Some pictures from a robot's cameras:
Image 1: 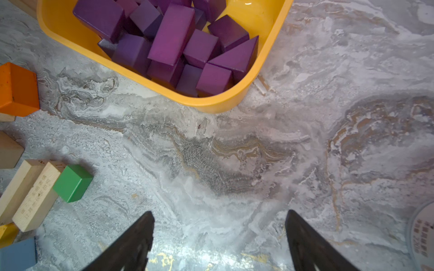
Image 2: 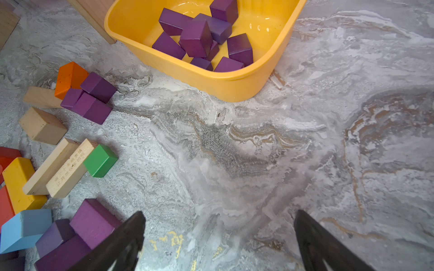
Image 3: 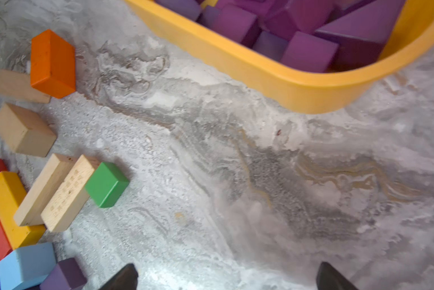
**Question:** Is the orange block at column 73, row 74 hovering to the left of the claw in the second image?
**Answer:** yep

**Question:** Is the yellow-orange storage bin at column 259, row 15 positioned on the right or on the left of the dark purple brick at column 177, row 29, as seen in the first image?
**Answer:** right

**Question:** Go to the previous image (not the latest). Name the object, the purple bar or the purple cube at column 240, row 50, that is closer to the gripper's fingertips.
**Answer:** purple cube

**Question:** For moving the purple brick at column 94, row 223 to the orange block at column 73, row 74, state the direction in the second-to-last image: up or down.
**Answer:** up

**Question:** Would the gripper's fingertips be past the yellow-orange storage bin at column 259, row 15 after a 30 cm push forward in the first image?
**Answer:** yep

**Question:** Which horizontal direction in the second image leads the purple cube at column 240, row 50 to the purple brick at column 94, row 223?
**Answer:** left

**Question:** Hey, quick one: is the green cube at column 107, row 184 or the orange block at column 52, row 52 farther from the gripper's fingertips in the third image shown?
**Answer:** orange block

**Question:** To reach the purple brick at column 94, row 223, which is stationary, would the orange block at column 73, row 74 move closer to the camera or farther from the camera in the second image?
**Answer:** closer

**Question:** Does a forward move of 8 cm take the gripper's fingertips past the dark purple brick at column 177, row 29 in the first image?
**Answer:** nope

